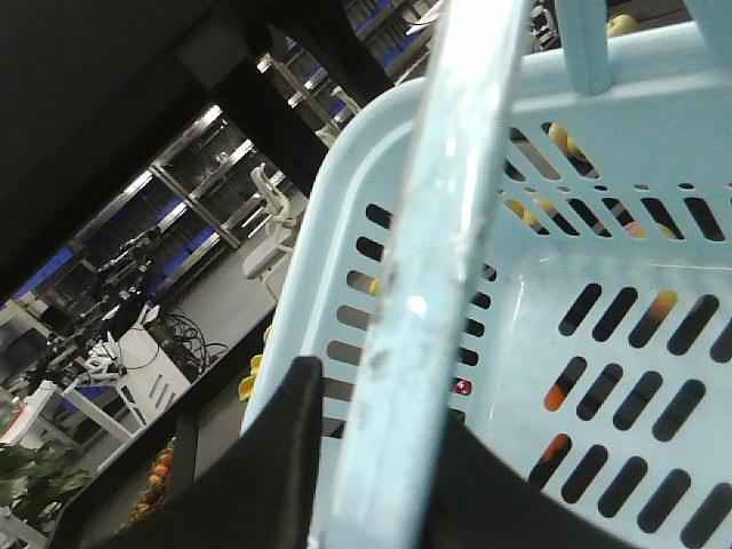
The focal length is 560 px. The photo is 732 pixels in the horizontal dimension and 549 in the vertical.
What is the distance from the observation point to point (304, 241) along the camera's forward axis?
261 millimetres

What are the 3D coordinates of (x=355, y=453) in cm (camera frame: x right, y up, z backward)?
(0.0, -2.8, -7.8)

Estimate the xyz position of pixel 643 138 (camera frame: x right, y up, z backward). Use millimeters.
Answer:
(105, 40, -208)

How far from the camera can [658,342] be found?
11.14 inches

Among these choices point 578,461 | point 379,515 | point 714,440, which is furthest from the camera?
point 578,461

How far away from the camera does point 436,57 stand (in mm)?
97

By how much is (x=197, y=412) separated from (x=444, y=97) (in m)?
1.587

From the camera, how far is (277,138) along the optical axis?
2.245 feet

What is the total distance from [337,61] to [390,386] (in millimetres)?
639

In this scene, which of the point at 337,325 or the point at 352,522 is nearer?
the point at 352,522

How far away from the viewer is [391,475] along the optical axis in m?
0.075

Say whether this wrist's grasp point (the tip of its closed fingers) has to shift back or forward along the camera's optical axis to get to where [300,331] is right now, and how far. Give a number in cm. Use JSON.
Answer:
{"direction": "forward", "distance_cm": 14.0}

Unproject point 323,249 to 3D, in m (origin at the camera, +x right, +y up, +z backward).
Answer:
(-0.014, 0.000, -0.262)

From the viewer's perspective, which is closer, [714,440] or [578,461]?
[714,440]

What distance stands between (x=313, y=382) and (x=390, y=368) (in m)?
0.028

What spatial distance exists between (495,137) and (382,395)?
40 mm

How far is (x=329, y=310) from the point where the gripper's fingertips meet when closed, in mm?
141

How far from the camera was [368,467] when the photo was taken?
2.99 inches

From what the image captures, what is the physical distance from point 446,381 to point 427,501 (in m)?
0.016

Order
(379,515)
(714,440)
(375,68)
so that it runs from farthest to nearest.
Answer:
(375,68), (714,440), (379,515)

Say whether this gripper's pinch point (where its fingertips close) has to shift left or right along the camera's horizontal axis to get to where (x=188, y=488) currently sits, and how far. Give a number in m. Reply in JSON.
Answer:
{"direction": "left", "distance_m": 0.021}

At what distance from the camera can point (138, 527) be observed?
0.062 meters

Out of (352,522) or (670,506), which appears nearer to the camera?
(352,522)

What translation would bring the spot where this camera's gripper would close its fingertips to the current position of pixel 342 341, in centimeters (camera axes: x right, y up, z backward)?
(-0.6, -1.3, -14.5)

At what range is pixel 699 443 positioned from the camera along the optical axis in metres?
0.258

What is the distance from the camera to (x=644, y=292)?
296 mm
